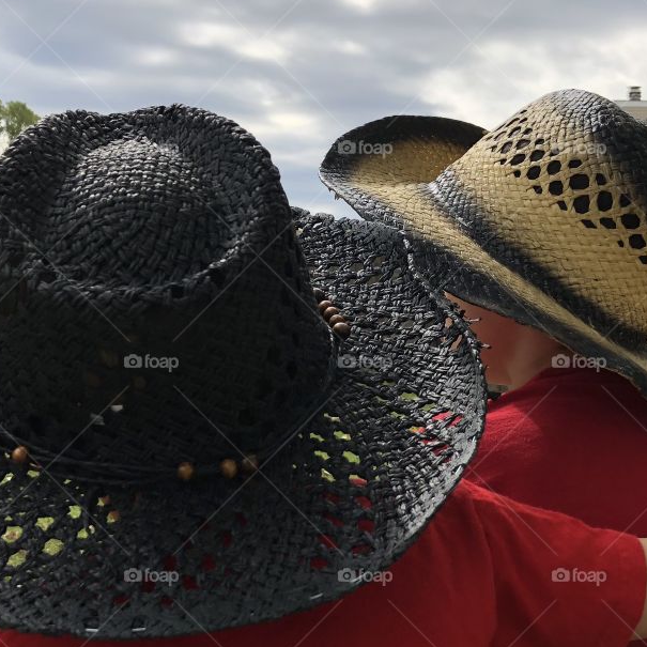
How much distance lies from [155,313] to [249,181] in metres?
0.23

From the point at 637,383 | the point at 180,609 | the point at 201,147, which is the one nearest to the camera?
the point at 180,609

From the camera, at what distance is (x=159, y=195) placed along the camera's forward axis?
3.58ft

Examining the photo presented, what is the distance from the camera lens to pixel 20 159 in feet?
3.80

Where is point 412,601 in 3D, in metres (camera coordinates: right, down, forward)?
(0.11, 0.33, 1.11)

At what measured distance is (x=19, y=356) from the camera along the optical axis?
1076 millimetres

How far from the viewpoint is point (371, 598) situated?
110cm

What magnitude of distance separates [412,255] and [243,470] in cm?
69

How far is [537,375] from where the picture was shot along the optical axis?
1.81 m

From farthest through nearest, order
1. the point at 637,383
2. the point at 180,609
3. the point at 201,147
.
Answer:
the point at 637,383, the point at 201,147, the point at 180,609

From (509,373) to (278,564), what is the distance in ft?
3.35

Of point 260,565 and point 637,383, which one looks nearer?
point 260,565

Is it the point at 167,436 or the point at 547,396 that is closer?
the point at 167,436

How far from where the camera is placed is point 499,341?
188 cm

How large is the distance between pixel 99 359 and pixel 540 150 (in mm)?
1077

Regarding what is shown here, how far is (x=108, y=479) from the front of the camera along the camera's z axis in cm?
108

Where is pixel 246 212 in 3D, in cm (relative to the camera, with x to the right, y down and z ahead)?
(-9, -13, 113)

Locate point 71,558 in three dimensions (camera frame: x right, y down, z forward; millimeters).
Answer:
(-288, 268, 1070)

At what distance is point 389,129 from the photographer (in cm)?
245

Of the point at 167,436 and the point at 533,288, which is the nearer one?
the point at 167,436

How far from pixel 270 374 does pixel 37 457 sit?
0.94 feet

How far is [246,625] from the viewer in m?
0.97

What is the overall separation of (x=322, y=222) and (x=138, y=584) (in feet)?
2.78
